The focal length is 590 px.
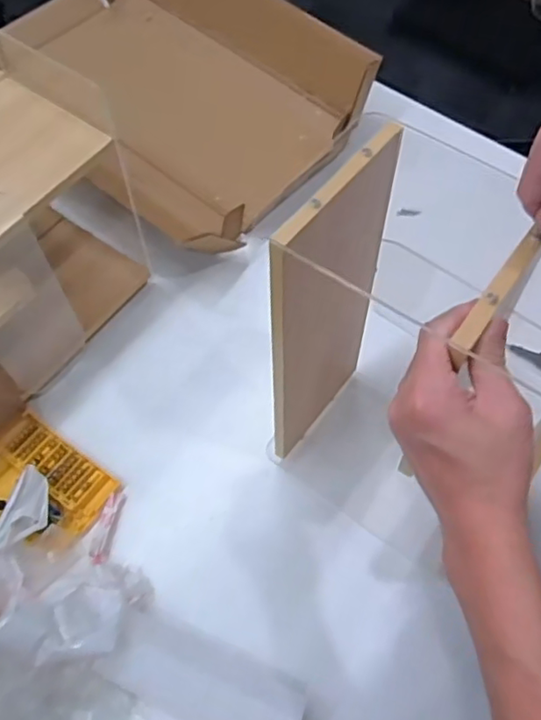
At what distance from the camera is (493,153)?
3.094 feet

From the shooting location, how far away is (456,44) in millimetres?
2172

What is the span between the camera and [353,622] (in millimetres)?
639

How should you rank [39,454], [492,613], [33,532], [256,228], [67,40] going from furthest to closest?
[67,40] > [256,228] > [39,454] > [33,532] > [492,613]

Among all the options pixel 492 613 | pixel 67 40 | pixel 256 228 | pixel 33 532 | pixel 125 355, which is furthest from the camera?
pixel 67 40

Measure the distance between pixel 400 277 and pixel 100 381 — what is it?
0.42 meters

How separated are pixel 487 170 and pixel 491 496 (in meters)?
0.73

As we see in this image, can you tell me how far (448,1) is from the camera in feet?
7.03

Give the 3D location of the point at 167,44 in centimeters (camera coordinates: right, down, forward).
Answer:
(-18.7, -57.4, 110.9)

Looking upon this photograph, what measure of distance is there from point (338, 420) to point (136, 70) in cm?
79.4

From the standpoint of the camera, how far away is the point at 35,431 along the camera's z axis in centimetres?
69.9

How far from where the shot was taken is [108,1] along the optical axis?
107.8 cm

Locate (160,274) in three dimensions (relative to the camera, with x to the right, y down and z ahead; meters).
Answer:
(-0.152, -0.117, 0.829)

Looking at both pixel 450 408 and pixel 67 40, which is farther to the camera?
pixel 67 40

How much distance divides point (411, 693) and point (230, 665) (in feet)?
0.66

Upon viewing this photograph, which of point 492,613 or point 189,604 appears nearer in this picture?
point 492,613

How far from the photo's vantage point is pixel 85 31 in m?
1.06

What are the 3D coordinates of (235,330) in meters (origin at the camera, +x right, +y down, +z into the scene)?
(-0.045, -0.037, 0.777)

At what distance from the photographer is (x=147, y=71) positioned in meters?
1.13

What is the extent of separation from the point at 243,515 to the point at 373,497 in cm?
15.7

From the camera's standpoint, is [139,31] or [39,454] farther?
[139,31]

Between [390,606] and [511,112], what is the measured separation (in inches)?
80.56

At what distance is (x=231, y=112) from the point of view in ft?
3.98
